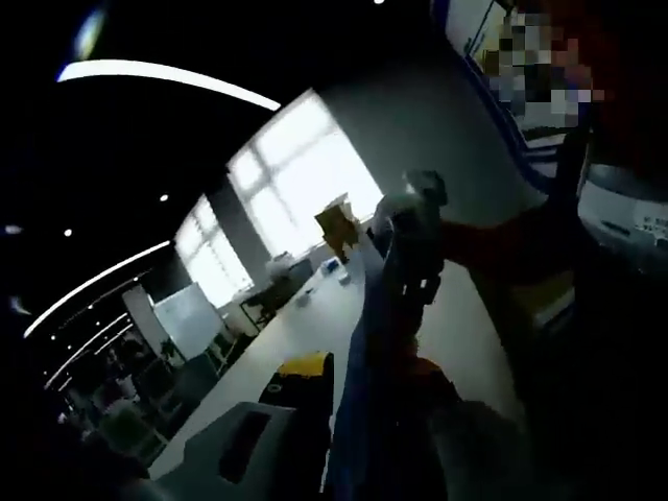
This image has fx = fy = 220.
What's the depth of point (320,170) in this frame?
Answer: approximately 8.1 feet
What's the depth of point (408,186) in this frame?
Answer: approximately 0.7 feet
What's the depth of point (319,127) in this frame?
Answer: approximately 7.5 feet
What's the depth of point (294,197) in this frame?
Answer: approximately 8.7 feet
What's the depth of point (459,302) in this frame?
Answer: approximately 1.7 feet
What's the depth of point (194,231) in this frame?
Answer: approximately 10.8 feet
